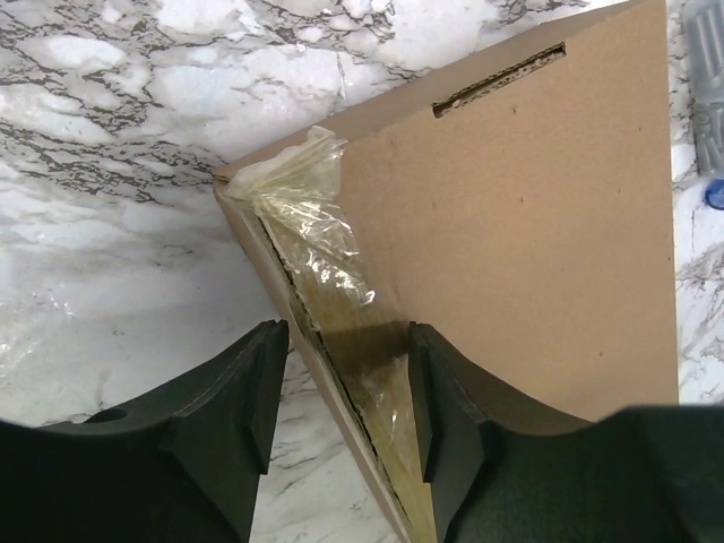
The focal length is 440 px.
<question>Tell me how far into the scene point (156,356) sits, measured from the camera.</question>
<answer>Estimated at 17 centimeters.</answer>
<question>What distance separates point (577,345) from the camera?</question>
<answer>Roughly 20 centimeters from the viewpoint.</answer>
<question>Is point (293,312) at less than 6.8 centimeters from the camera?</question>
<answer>no</answer>
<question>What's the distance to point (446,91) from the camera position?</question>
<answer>About 14 centimeters from the camera.</answer>
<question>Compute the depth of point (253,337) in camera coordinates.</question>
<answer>Close to 12 centimeters.</answer>
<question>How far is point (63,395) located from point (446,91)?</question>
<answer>17 centimeters or so.</answer>
